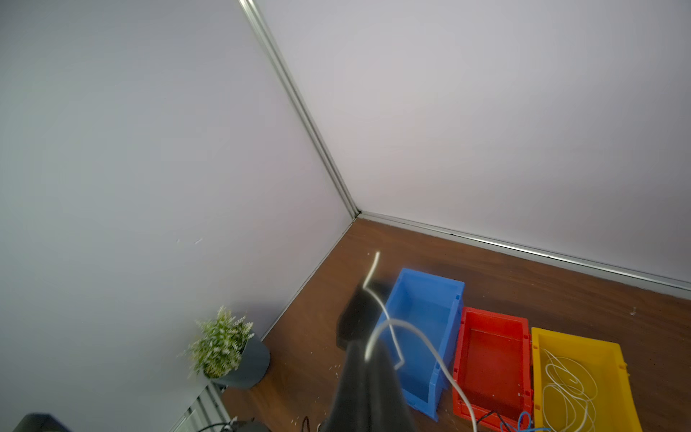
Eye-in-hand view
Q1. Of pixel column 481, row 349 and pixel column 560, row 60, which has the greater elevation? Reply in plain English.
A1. Pixel column 560, row 60 is higher.

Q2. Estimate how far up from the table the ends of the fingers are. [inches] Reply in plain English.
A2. The tips are 20.4 inches up.

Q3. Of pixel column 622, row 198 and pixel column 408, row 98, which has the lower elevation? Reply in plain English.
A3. Pixel column 622, row 198 is lower.

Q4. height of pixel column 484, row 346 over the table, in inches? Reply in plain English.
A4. Its height is 0.0 inches.

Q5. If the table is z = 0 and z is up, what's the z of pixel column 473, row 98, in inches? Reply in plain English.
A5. It's 16.5 inches up.

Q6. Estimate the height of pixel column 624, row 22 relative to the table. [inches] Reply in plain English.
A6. Its height is 19.0 inches.

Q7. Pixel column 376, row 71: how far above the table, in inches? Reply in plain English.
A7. Its height is 19.9 inches.

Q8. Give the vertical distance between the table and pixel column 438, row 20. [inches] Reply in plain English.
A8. Its height is 21.8 inches.

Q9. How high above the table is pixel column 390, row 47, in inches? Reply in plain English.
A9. It's 21.3 inches up.

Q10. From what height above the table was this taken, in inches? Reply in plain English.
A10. It's 24.1 inches up.

